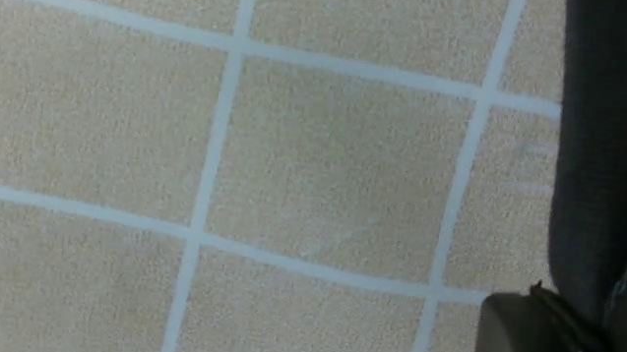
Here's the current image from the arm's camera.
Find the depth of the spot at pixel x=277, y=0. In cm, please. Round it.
16 cm
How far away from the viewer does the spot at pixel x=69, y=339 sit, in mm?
181 mm
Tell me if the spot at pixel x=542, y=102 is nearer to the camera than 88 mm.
no
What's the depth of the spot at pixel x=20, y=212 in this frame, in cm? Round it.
17 cm
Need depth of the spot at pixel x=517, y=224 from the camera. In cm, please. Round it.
18 cm
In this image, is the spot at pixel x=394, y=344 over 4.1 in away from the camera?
yes
